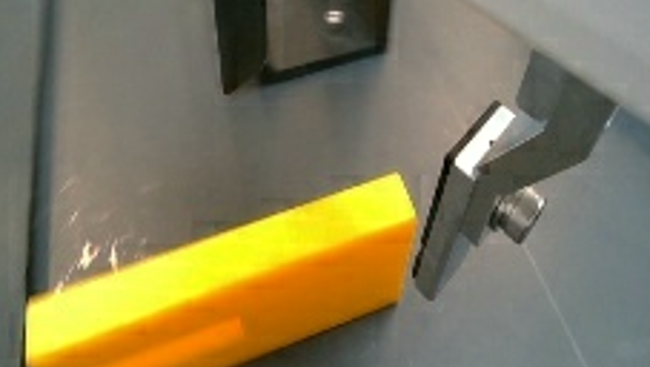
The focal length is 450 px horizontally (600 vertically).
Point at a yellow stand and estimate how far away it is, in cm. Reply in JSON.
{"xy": [124, 339], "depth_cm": 16.6}
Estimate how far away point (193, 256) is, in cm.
17.3
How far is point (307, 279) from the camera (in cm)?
18.0
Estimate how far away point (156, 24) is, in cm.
32.1
